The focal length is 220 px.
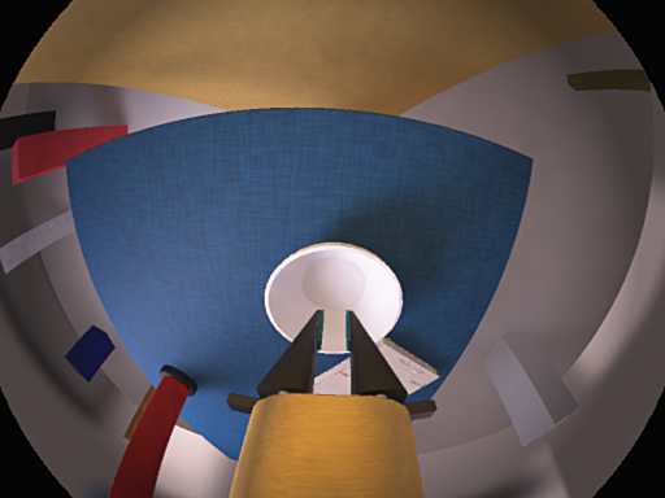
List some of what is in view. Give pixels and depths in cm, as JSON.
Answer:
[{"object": "bowl", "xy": [333, 293], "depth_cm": 22.7}]

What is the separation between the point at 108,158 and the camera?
0.165 metres

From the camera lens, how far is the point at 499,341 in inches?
53.83

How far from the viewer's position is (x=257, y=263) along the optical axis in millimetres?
219

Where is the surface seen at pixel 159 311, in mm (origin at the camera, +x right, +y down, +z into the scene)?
(-264, 96, 259)

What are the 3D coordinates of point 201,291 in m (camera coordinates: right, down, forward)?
(-0.159, 0.051, 0.237)

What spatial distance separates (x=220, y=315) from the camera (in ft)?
0.826

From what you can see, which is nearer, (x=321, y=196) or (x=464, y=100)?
(x=321, y=196)

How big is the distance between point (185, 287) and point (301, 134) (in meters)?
0.225

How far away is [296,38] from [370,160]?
0.840 ft

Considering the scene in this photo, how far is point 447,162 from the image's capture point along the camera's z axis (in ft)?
0.568

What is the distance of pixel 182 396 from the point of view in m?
0.300

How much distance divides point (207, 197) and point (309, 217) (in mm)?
104

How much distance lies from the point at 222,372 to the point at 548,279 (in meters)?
2.054

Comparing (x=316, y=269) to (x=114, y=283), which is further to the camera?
(x=114, y=283)

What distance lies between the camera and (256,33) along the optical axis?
196 mm

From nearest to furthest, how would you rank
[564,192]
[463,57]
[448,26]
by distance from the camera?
[448,26], [463,57], [564,192]

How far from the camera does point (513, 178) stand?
0.173m
